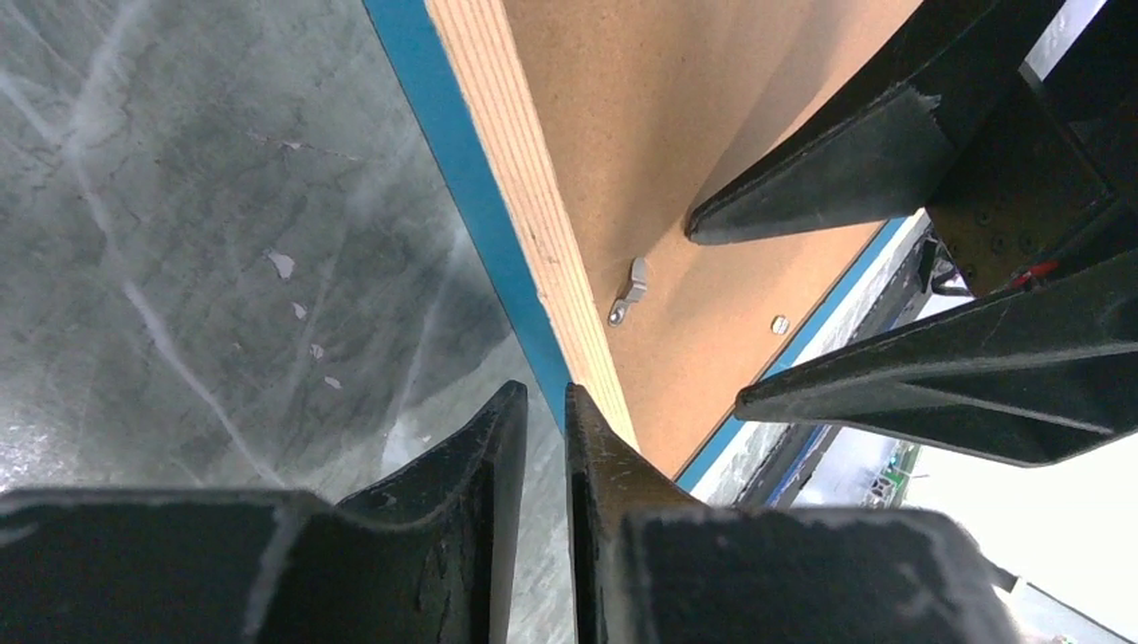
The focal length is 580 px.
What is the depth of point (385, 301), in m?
0.129
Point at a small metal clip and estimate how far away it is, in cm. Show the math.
Location: (638, 275)
Opposite edges: (617, 325), (646, 261)
Size in the image = √((646 − 617)² + (325 − 261)²) = 70 px
Physical size ≈ 2.1 cm
Distance from the camera = focal length × physical size / size in the image = 580 × 2.1 / 70 = 17.4 cm
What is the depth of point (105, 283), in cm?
9.1
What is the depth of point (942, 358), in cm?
12.0
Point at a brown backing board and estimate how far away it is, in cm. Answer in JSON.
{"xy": [666, 86], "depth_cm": 15.7}
